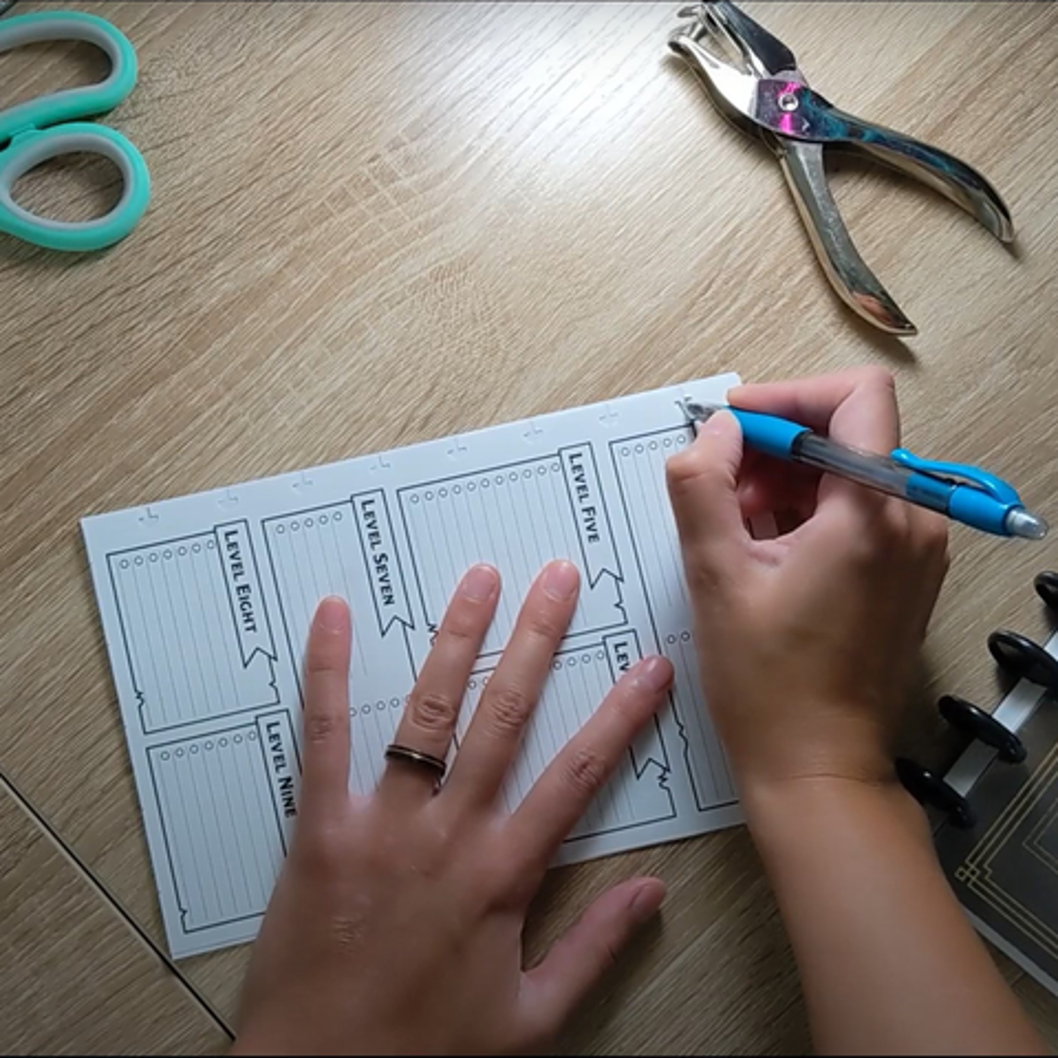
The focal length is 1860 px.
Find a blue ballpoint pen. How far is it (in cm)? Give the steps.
Pixel: (893, 472)
Opposite edges: (682, 402), (1043, 525)
Span in the image = √((1043 − 682)² + (525 − 402)²) = 381 px
Actual span ≈ 12.0 cm
Depth = focal length × actual span ÷ span in the image = 1860 × 12.0 ÷ 381 = 58.6 cm
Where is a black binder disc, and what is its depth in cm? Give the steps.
Pixel: (981, 728)
Opposite edges: (942, 699), (1023, 757)
Span in the image = √((1023 − 942)² + (757 − 699)²) = 100 px
Actual span ≈ 3.3 cm
Depth = focal length × actual span ÷ span in the image = 1860 × 3.3 ÷ 100 = 61.4 cm
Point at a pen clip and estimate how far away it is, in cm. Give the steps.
Pixel: (959, 474)
Opposite edges: (891, 452), (1019, 497)
Span in the image = √((1019 − 891)² + (497 − 452)²) = 136 px
Actual span ≈ 4.3 cm
Depth = focal length × actual span ÷ span in the image = 1860 × 4.3 ÷ 136 = 58.8 cm
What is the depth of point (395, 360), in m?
0.653
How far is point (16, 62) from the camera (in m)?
0.670
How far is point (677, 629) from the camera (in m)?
0.637
